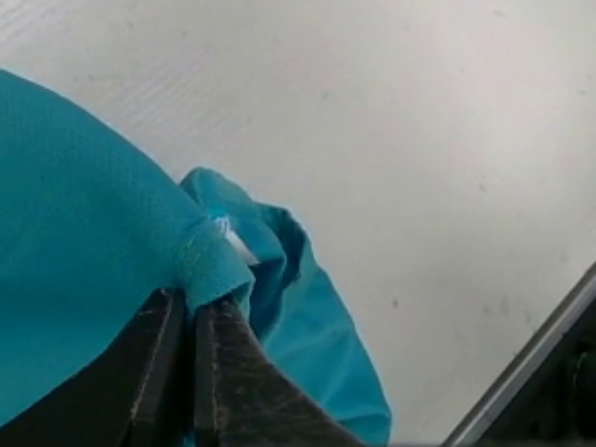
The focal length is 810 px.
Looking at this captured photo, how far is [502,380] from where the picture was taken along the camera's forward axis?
0.452 metres

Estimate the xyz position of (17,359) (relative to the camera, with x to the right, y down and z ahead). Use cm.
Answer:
(-9.5, 4.6, 26.5)

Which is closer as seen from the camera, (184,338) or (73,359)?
(184,338)

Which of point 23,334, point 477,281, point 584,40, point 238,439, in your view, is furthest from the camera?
point 584,40

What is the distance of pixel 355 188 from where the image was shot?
0.411 m

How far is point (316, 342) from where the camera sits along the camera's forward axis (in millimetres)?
345

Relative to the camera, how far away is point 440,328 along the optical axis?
43.0 cm

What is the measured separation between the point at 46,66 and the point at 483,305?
0.853ft

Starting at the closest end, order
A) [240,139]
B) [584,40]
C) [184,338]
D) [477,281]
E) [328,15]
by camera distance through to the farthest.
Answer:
[184,338] < [240,139] < [328,15] < [477,281] < [584,40]

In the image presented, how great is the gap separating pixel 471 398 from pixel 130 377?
36.4 centimetres

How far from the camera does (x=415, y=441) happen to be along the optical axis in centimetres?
41.4

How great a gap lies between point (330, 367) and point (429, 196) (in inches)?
5.06

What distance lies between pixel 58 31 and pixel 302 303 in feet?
0.513

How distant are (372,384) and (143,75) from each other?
0.557 feet

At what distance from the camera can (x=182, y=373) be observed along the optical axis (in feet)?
0.391

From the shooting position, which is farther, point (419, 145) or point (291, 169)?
point (419, 145)

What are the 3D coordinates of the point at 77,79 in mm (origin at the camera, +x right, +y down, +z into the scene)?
(-95, -62, 340)

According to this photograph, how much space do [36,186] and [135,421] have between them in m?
0.168

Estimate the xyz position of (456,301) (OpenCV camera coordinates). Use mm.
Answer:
(83, 41, 437)

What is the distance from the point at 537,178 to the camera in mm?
478

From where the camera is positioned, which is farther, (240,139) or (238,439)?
(240,139)

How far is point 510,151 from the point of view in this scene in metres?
0.469

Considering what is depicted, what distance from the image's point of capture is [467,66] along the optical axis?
45.9 cm
